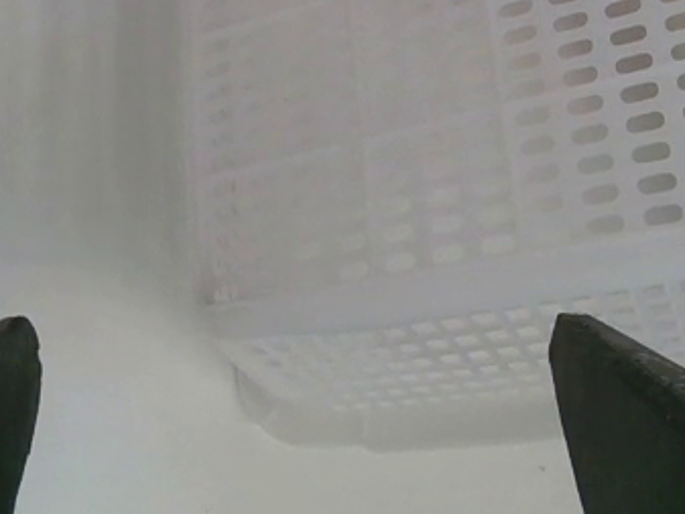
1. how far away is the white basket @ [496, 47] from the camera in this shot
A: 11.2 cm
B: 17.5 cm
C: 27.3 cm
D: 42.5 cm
C
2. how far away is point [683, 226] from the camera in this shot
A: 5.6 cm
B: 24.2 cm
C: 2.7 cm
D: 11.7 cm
B
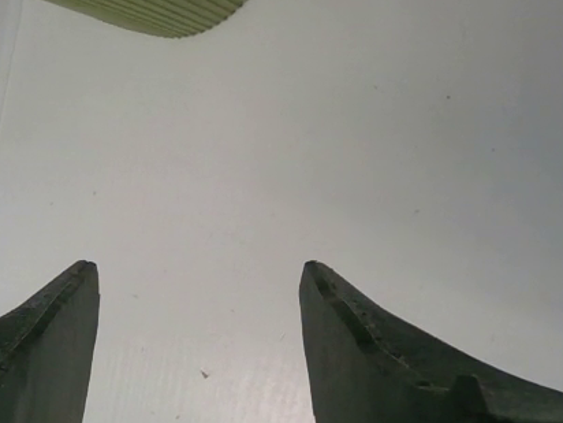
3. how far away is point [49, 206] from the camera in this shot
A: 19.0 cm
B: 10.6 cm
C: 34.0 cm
C
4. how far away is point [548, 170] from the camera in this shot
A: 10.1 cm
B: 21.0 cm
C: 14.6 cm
B
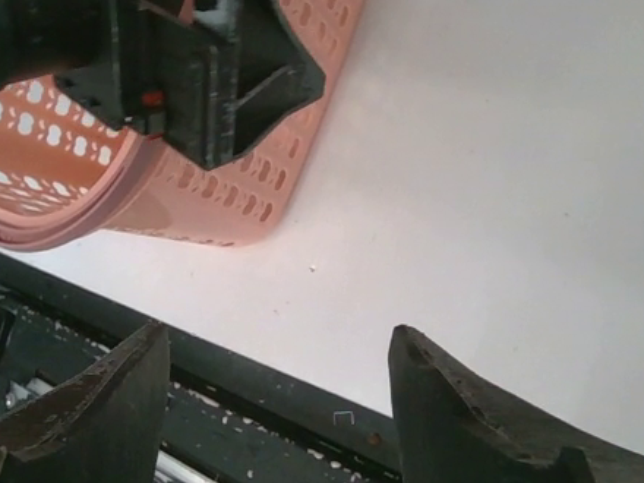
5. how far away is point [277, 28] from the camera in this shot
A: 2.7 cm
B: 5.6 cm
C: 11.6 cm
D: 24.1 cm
D
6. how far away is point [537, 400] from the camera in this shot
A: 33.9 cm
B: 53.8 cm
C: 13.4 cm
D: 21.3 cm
A
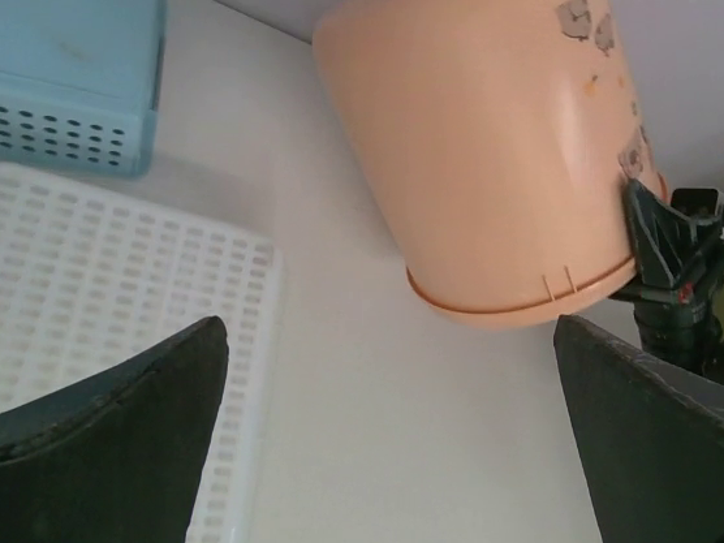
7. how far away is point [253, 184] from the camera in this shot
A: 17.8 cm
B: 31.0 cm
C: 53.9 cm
C
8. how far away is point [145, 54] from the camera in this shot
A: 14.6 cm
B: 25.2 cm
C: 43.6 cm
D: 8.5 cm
C
